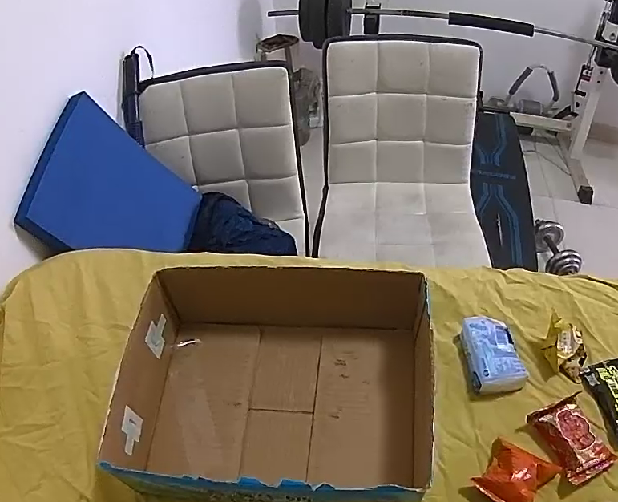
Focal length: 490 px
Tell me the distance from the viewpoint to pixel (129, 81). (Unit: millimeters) It's 1063mm away.
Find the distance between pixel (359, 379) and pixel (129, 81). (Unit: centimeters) Somewhere around 89.3cm.
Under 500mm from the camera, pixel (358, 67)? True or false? false
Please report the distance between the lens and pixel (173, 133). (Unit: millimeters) 1137mm, roughly.
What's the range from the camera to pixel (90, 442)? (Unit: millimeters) That's 544mm.
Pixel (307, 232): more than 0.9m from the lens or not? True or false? true
